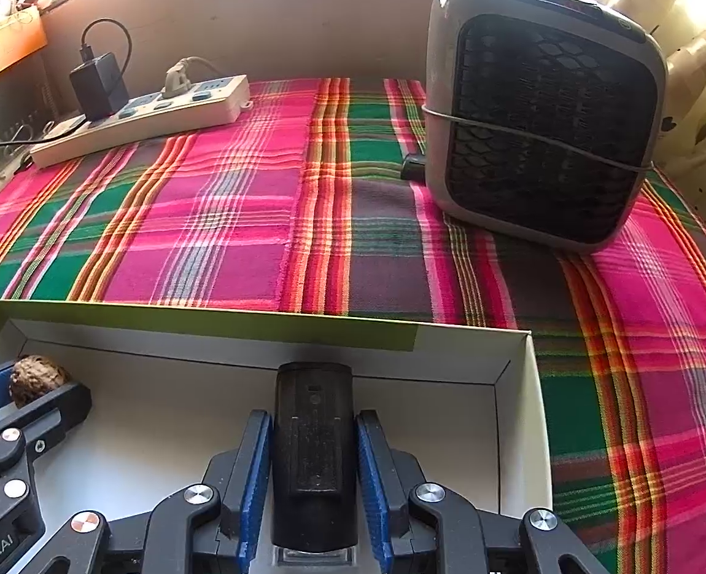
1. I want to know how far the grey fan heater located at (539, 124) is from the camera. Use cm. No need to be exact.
The camera is 14 centimeters from the grey fan heater located at (539, 124).
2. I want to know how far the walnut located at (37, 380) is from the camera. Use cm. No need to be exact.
The camera is 11 centimeters from the walnut located at (37, 380).
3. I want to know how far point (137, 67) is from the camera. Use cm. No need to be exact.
The camera is 41 centimeters from point (137, 67).
